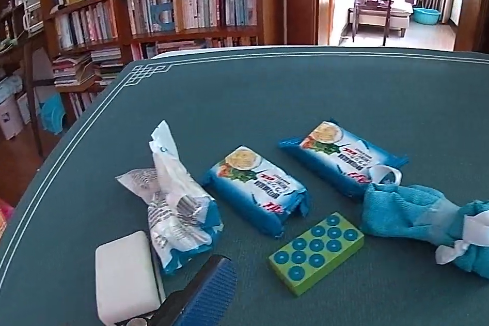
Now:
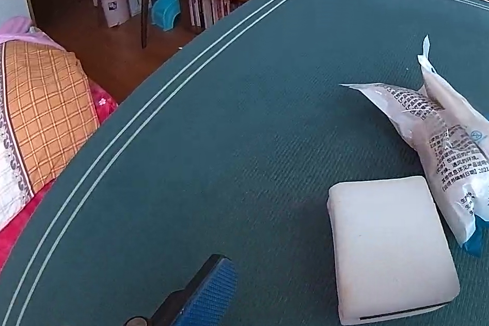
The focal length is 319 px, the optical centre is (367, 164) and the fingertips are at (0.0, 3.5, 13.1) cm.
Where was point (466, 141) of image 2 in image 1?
[160, 200]
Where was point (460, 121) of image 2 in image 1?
[161, 186]
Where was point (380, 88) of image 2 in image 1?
[133, 174]
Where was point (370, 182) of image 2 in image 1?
[115, 241]
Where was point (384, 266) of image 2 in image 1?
[115, 288]
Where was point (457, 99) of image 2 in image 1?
[164, 169]
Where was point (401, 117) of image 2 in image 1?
[140, 192]
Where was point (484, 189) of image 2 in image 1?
[170, 230]
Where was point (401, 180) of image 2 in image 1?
[130, 236]
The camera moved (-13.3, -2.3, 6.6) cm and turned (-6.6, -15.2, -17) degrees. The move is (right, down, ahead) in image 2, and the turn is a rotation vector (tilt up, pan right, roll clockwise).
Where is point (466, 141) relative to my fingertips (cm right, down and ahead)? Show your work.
Match in image 1: (160, 200)
Lens distortion: too large to triangulate
Depth by eye ≈ 14.8 cm
Right of the camera = (x - centre x) · depth / focal length = (466 - 367) · 14.8 / 319 = 4.6 cm
Down from the camera = (y - centre y) · depth / focal length = (141 - 164) · 14.8 / 319 = -1.1 cm
From the fingertips = (right, down, depth) - fingertips = (4.6, -1.1, 14.8) - (0.0, 3.5, 13.1) = (4.6, -4.6, 1.7) cm
Between the fingers? no
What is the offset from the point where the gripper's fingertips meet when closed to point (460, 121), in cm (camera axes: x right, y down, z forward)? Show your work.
Match in image 1: (161, 186)
Lens distortion: too large to triangulate
Depth by eye ≈ 15.5 cm
Right of the camera ≈ 4.7 cm
Down from the camera ≈ -2.2 cm
From the fingertips = (right, down, depth) - fingertips = (4.7, -2.2, 15.5) - (0.0, 3.5, 13.1) = (4.7, -5.7, 2.4) cm
Between the fingers? no
